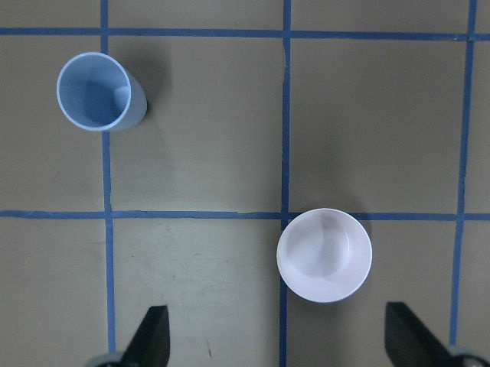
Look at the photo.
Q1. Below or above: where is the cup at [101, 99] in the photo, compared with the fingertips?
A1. Above

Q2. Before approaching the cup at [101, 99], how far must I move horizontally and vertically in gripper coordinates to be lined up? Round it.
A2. Left: 20 centimeters and up: 14 centimeters

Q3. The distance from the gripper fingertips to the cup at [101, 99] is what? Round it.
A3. About 40 centimeters

